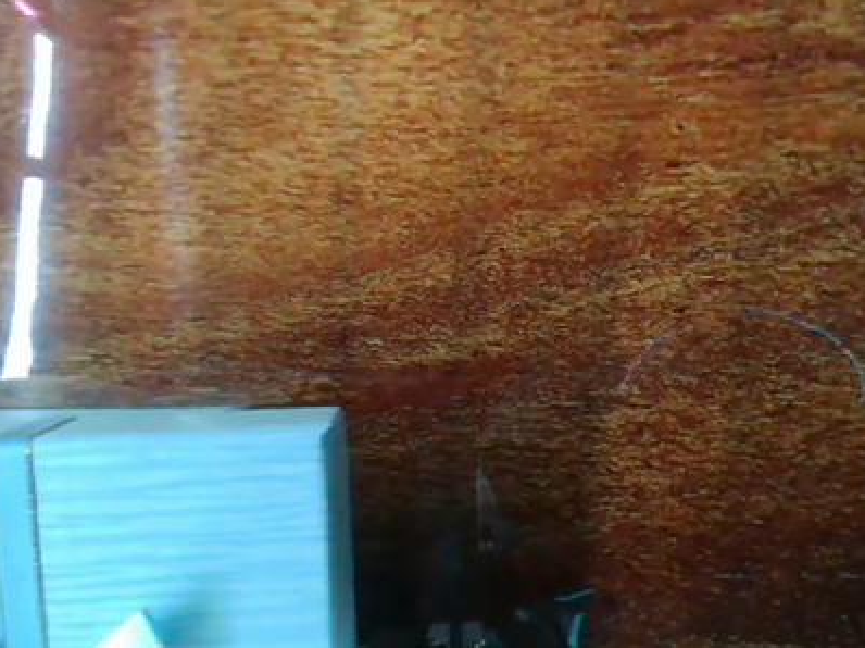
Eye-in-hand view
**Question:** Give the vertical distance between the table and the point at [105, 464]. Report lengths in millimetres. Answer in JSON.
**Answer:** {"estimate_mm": 75}

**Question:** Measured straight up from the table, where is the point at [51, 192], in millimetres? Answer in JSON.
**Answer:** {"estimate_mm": 0}

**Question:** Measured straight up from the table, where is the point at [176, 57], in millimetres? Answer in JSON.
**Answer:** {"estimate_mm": 0}

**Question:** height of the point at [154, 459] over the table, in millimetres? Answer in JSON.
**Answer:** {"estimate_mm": 72}

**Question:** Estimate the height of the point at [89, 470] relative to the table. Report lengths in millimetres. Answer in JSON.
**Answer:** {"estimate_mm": 76}

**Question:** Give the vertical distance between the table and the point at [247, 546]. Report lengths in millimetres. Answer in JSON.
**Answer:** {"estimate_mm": 67}

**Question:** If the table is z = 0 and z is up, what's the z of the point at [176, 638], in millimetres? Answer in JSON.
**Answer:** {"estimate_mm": 73}

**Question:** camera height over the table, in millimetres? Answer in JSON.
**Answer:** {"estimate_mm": 278}

